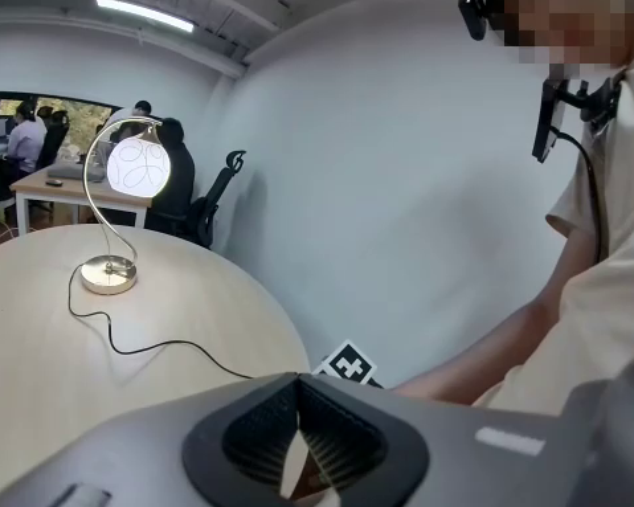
> camera to pixel (257, 168) distance pls
About 154.3 cm.
> camera to pixel (193, 106) distance pls
About 261.0 cm.
> camera to pixel (315, 209) distance pls
About 106.3 cm.
> camera to pixel (135, 220) distance pls
About 86.8 cm.
